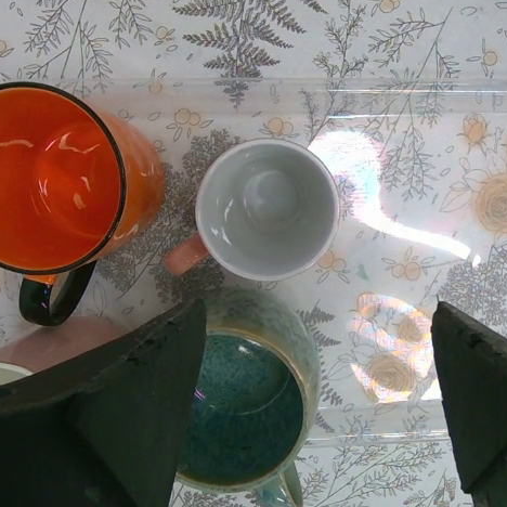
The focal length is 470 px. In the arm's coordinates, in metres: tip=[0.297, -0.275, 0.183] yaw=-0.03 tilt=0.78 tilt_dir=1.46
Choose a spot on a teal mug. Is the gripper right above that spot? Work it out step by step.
Teal mug: at (255, 395)
Spot straight below the gripper: (306, 274)
Offset right in the picture ≈ -0.032 m
Offset up in the picture ≈ -0.097 m
Picture right, in the arm's axes = (cos(yaw), sin(yaw)) = (cos(-0.03), sin(-0.03)) = (1.000, -0.030)
Picture up, in the arm's axes = (-sin(yaw), cos(yaw)) = (0.030, 1.000)
Move = offset right · picture right + offset up · picture up = -0.032 · (1.000, -0.030) + (-0.097) · (0.030, 1.000) = (-0.035, -0.096) m
New position = tip + move = (0.297, -0.275) + (-0.035, -0.096) = (0.262, -0.371) m
Length of the move = √((-0.035)² + (-0.096)²) = 0.102 m
Lined up (within 0.02 m)? 0.102 ≥ 0.02, so no
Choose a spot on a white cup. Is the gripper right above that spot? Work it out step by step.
White cup: at (268, 200)
Spot straight below the gripper: (306, 274)
Offset right in the picture ≈ -0.022 m
Offset up in the picture ≈ 0.036 m
Picture right, in the arm's axes = (cos(yaw), sin(yaw)) = (cos(-0.03), sin(-0.03)) = (1.000, -0.030)
Picture up, in the arm's axes = (-sin(yaw), cos(yaw)) = (0.030, 1.000)
Move = offset right · picture right + offset up · picture up = -0.022 · (1.000, -0.030) + 0.036 · (0.030, 1.000) = (-0.021, 0.037) m
New position = tip + move = (0.297, -0.275) + (-0.021, 0.037) = (0.276, -0.238) m
Length of the move = √((-0.021)² + 0.037²) = 0.043 m
Lined up (within 0.02 m)? 0.043 ≥ 0.02, so no
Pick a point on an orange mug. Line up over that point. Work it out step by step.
Orange mug: at (48, 171)
Spot straight below the gripper: (306, 274)
Offset right in the picture ≈ -0.159 m
Offset up in the picture ≈ 0.054 m
Picture right, in the arm's axes = (cos(yaw), sin(yaw)) = (cos(-0.03), sin(-0.03)) = (1.000, -0.030)
Picture up, in the arm's axes = (-sin(yaw), cos(yaw)) = (0.030, 1.000)
Move = offset right · picture right + offset up · picture up = -0.159 · (1.000, -0.030) + 0.054 · (0.030, 1.000) = (-0.157, 0.059) m
New position = tip + move = (0.297, -0.275) + (-0.157, 0.059) = (0.140, -0.216) m
Length of the move = √((-0.157)² + 0.059²) = 0.168 m
Already lined up (within 0.02 m)? 0.168 ≥ 0.02, so no
